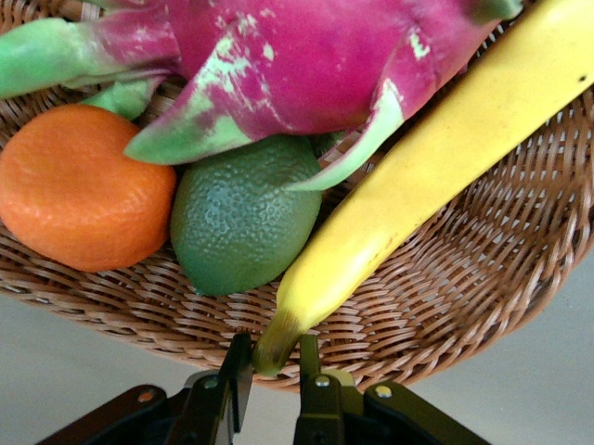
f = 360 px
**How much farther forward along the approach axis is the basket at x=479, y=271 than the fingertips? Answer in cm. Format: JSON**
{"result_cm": 1.7}

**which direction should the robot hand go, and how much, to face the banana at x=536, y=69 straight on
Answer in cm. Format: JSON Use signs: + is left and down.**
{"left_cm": -9.0, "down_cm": -11.6}

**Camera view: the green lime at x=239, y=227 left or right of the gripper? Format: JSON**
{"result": "left"}

